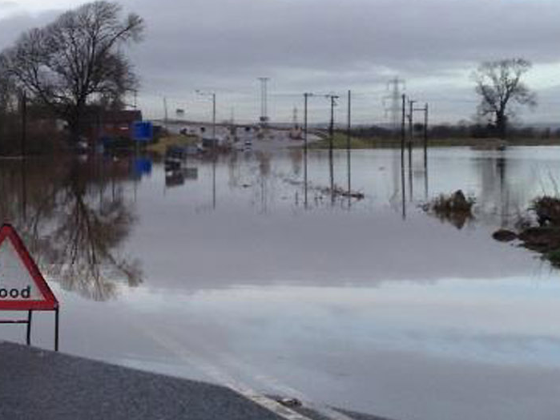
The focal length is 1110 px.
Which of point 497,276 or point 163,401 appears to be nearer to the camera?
point 163,401

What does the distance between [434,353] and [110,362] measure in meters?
3.52

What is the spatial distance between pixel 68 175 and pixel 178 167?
13422 millimetres

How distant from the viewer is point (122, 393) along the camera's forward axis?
779 centimetres

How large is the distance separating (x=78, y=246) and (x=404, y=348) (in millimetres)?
11722

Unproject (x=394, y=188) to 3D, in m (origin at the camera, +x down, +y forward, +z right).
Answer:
(-0.96, 50.53, 5.05)

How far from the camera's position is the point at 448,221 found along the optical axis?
31.9 m

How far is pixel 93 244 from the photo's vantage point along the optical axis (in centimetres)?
2257

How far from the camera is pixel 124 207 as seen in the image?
35.5 m

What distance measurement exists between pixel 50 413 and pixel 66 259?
12.9 metres

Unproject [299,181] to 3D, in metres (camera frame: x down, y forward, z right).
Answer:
(-1.46, 57.31, 0.93)

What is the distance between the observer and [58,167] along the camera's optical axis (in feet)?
237

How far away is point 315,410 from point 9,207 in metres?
27.7

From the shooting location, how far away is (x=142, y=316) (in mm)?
13324

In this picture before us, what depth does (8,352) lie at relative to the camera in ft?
31.0

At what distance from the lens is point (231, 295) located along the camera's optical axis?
15495mm

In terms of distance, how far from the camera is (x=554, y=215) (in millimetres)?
27437

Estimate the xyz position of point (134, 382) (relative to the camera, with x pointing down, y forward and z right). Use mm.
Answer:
(1282, 8222, -1079)

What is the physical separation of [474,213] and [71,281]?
20253mm
